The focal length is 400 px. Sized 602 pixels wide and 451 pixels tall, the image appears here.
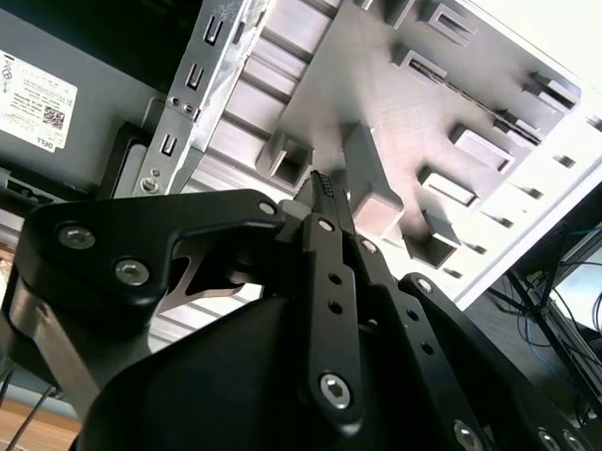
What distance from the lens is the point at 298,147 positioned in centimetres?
35.6

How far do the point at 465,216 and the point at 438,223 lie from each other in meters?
0.03

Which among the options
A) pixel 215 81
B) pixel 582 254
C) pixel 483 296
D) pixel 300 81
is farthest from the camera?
pixel 483 296

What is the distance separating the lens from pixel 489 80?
331mm

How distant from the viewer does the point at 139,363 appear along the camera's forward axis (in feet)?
0.21

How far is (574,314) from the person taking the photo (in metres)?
1.40

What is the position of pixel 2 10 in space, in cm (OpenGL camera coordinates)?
(-13.7, 9.9, -17.6)

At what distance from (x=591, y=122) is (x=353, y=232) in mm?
344

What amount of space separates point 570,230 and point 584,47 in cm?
104.5

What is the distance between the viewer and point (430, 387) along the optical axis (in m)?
0.07

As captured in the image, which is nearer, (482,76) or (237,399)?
(237,399)

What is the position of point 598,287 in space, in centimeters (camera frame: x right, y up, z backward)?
(100.0, -20.9, -133.3)

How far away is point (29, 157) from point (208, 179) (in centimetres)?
18.9

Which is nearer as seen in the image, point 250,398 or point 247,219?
point 250,398

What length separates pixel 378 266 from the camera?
0.12 metres

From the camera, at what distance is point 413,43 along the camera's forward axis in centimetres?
31.7

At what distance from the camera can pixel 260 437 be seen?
0.199 feet

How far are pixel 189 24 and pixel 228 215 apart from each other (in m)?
0.26

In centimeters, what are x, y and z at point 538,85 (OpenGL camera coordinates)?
(19.5, 11.5, -32.3)

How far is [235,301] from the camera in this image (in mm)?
482

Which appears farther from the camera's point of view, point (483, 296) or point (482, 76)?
point (483, 296)

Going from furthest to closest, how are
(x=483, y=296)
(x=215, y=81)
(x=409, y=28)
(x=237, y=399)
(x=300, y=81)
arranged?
(x=483, y=296)
(x=300, y=81)
(x=409, y=28)
(x=215, y=81)
(x=237, y=399)

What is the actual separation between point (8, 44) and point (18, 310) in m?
0.17
